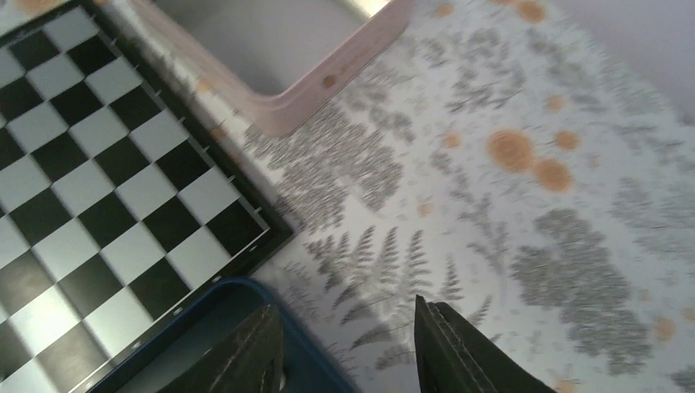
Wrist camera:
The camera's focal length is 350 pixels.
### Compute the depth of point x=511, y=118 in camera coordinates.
Looks like 31 cm.

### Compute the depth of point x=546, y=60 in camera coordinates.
Looks like 33 cm.

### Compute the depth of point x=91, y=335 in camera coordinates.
Looks like 23 cm.

